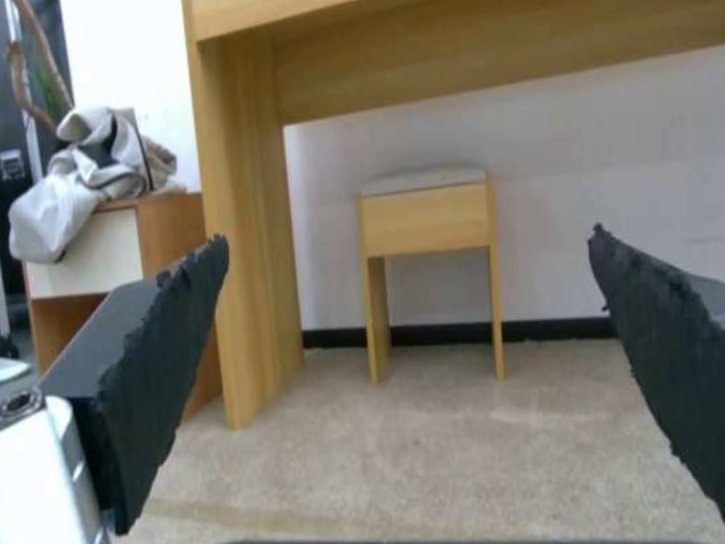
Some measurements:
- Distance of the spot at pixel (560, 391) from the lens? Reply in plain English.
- I'd say 101 centimetres.
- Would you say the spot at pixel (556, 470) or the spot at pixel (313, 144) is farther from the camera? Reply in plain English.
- The spot at pixel (313, 144), by depth.
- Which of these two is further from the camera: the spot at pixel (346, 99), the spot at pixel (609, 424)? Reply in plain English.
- It would be the spot at pixel (346, 99).
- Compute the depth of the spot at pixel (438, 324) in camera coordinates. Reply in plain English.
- It's roughly 136 centimetres from the lens.
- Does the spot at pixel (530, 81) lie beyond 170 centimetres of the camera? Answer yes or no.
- No
